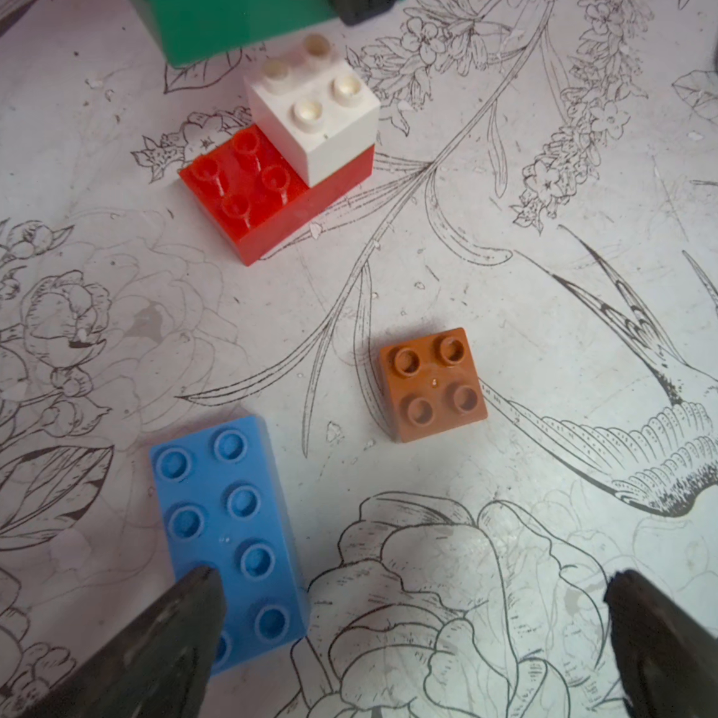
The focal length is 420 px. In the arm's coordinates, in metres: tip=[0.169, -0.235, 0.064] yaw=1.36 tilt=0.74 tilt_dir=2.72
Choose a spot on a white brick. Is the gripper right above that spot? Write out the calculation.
White brick: pixel (319, 113)
Where the gripper would land: (389, 546)
Offset right in the picture ≈ -0.031 m
Offset up in the picture ≈ 0.129 m
Picture right, in the arm's axes = (cos(yaw), sin(yaw)) = (cos(1.36), sin(1.36)) = (0.209, 0.978)
Picture up, in the arm's axes = (-sin(yaw), cos(yaw)) = (-0.978, 0.209)
Move = offset right * picture right + offset up * picture up = -0.031 * (0.209, 0.978) + 0.129 * (-0.978, 0.209) = (-0.133, -0.003) m
New position = tip + move = (0.169, -0.235) + (-0.133, -0.003) = (0.036, -0.238) m
Length of the move = sqrt((-0.133)^2 + (-0.003)^2) = 0.133 m
Lined up (within 0.02 m)? 0.133 >= 0.02, so no
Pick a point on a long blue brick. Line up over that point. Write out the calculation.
Long blue brick: pixel (224, 526)
Where the gripper would land: (389, 546)
Offset right in the picture ≈ -0.053 m
Offset up in the picture ≈ 0.010 m
Picture right, in the arm's axes = (cos(yaw), sin(yaw)) = (cos(1.36), sin(1.36)) = (0.209, 0.978)
Picture up, in the arm's axes = (-sin(yaw), cos(yaw)) = (-0.978, 0.209)
Move = offset right * picture right + offset up * picture up = -0.053 * (0.209, 0.978) + 0.010 * (-0.978, 0.209) = (-0.021, -0.050) m
New position = tip + move = (0.169, -0.235) + (-0.021, -0.050) = (0.148, -0.285) m
Length of the move = sqrt((-0.021)^2 + (-0.050)^2) = 0.054 m
Already lined up (within 0.02 m)? 0.054 >= 0.02, so no
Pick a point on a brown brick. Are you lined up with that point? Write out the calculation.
Brown brick: pixel (433, 384)
Where the gripper would land: (389, 546)
Offset right in the picture ≈ 0.011 m
Offset up in the picture ≈ 0.053 m
Picture right, in the arm's axes = (cos(yaw), sin(yaw)) = (cos(1.36), sin(1.36)) = (0.209, 0.978)
Picture up, in the arm's axes = (-sin(yaw), cos(yaw)) = (-0.978, 0.209)
Move = offset right * picture right + offset up * picture up = 0.011 * (0.209, 0.978) + 0.053 * (-0.978, 0.209) = (-0.050, 0.022) m
New position = tip + move = (0.169, -0.235) + (-0.050, 0.022) = (0.119, -0.213) m
Length of the move = sqrt((-0.050)^2 + 0.022^2) = 0.055 m
Lined up (within 0.02 m)? 0.055 >= 0.02, so no
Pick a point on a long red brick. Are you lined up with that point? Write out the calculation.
Long red brick: pixel (255, 191)
Where the gripper would land: (389, 546)
Offset right in the picture ≈ -0.052 m
Offset up in the picture ≈ 0.116 m
Picture right, in the arm's axes = (cos(yaw), sin(yaw)) = (cos(1.36), sin(1.36)) = (0.209, 0.978)
Picture up, in the arm's axes = (-sin(yaw), cos(yaw)) = (-0.978, 0.209)
Move = offset right * picture right + offset up * picture up = -0.052 * (0.209, 0.978) + 0.116 * (-0.978, 0.209) = (-0.124, -0.027) m
New position = tip + move = (0.169, -0.235) + (-0.124, -0.027) = (0.045, -0.262) m
Length of the move = sqrt((-0.124)^2 + (-0.027)^2) = 0.127 m
Lined up (within 0.02 m)? 0.127 >= 0.02, so no
